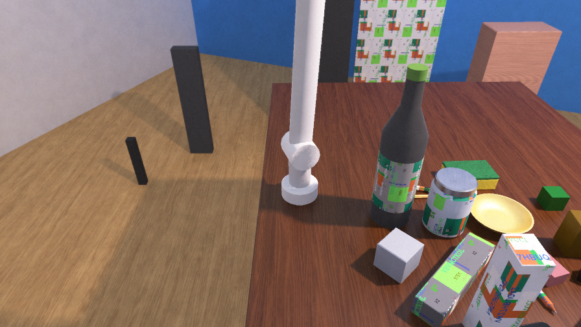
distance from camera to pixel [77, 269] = 169.2 cm
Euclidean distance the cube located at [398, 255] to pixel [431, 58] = 240.9 cm
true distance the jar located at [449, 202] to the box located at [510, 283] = 22.1 cm
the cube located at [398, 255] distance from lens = 58.1 cm
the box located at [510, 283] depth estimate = 42.2 cm
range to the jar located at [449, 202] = 63.1 cm
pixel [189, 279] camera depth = 164.4 cm
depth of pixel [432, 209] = 66.3 cm
